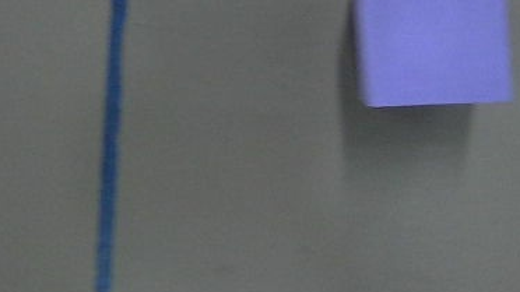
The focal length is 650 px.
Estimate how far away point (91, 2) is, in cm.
36.3
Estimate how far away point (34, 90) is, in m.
0.37
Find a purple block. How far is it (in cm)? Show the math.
Pixel: (432, 25)
Edge pixels: (358, 40), (507, 32)
Size in pixels = sqrt((507 - 358)^2 + (40 - 32)^2) = 149 px
True size ≈ 6.3 cm
Distance from the camera = focal length * true size / size in pixels = 650 * 6.3 / 149 = 27.5 cm
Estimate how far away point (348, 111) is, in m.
0.35
